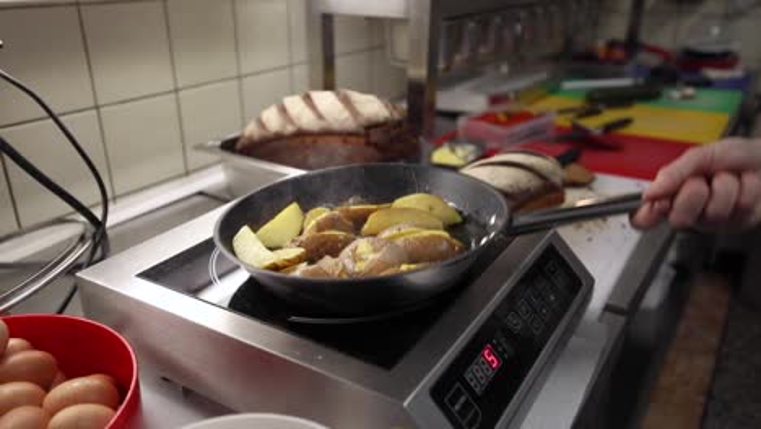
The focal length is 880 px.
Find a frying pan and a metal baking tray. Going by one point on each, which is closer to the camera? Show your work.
Frying pan: pixel (384, 190), depth ≈ 95.4 cm
Metal baking tray: pixel (262, 169), depth ≈ 113.8 cm
Compare the depths: 95.4 < 113.8
Closer to the camera: frying pan
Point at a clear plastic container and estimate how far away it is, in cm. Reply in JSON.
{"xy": [504, 132], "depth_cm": 150.0}
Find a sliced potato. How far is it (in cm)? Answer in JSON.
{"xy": [400, 218], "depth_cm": 85.8}
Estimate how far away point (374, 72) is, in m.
1.73
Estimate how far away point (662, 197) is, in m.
0.84
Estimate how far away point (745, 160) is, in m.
0.86
